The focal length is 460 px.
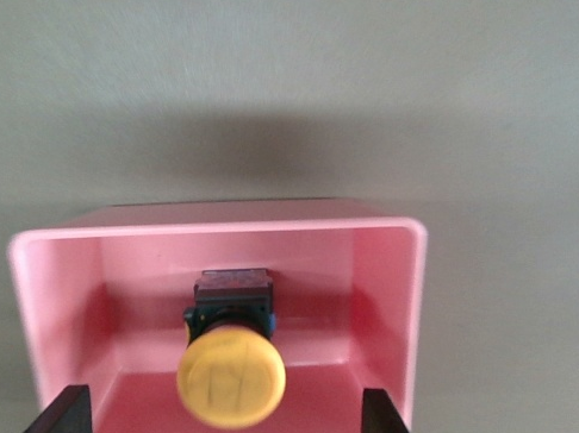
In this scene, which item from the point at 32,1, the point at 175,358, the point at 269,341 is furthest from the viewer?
the point at 175,358

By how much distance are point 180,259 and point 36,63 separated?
0.369 feet

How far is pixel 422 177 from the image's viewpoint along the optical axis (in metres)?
0.237

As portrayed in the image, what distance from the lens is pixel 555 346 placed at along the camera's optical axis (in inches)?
10.62

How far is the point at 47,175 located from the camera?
0.705 feet

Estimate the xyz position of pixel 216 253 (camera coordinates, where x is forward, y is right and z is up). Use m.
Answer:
(0.233, -0.037, -0.019)

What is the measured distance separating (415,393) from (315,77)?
18.5 cm

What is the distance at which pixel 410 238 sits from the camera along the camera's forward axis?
172mm

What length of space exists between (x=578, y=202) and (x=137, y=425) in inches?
9.85

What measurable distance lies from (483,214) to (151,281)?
17.5 centimetres

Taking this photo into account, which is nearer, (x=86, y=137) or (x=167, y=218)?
(x=167, y=218)

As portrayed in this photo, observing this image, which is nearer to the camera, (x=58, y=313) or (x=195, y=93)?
(x=58, y=313)

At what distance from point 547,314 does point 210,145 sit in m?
0.208

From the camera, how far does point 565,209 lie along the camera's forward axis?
250 mm

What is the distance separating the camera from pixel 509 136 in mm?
237

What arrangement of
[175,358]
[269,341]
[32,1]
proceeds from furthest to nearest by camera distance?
[175,358], [32,1], [269,341]

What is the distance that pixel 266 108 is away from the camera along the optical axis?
0.220m

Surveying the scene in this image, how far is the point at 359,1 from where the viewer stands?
0.213 m

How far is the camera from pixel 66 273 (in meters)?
0.185

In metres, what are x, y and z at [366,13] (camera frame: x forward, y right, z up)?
(0.215, 0.035, 0.092)

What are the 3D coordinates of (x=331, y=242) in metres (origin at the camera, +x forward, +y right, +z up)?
(0.238, 0.021, -0.013)

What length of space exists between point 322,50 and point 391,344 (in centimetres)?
13.5
